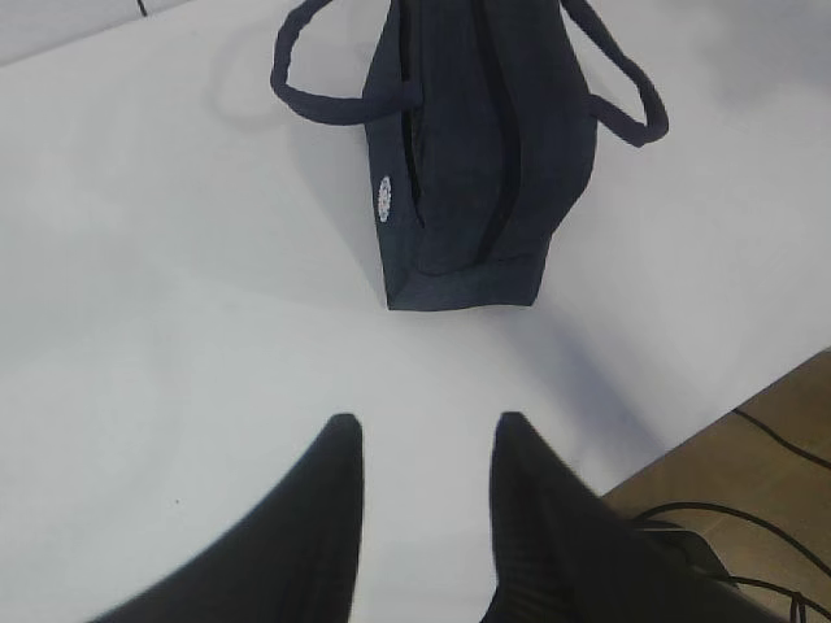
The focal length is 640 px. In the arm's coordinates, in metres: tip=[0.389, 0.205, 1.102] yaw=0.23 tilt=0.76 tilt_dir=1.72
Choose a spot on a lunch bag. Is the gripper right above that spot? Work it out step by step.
Lunch bag: at (481, 170)
Spot straight below the gripper: (379, 527)
Error right in the image: about 0.048 m
Error up in the image: about 0.183 m
Image right, in the arm's axes = (cos(yaw), sin(yaw)) = (cos(0.23), sin(0.23)) = (0.974, 0.228)
Image up, in the arm's axes = (-sin(yaw), cos(yaw)) = (-0.228, 0.974)
Move = error right * image right + error up * image up = 0.048 * (0.974, 0.228) + 0.183 * (-0.228, 0.974) = (0.005, 0.189) m
New position = tip + move = (0.389, 0.205) + (0.005, 0.189) = (0.394, 0.394) m
Length of the move = sqrt(0.005^2 + 0.189^2) = 0.189 m
Lined up (within 0.02 m)? 0.189 >= 0.02, so no
